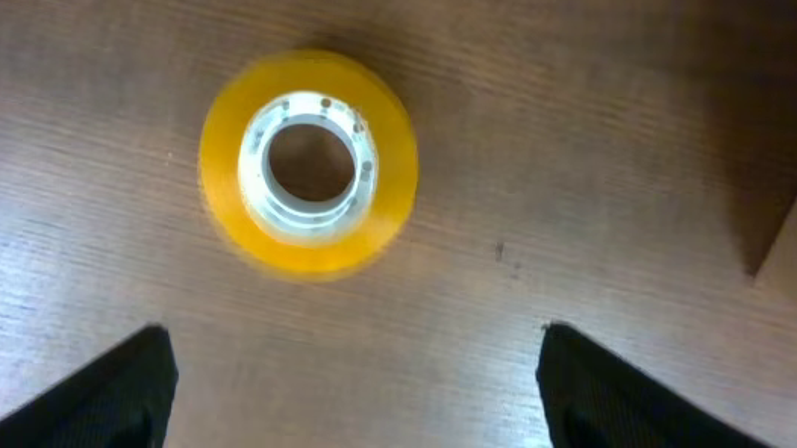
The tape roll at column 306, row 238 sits 38 millimeters from the gripper's fingertips.
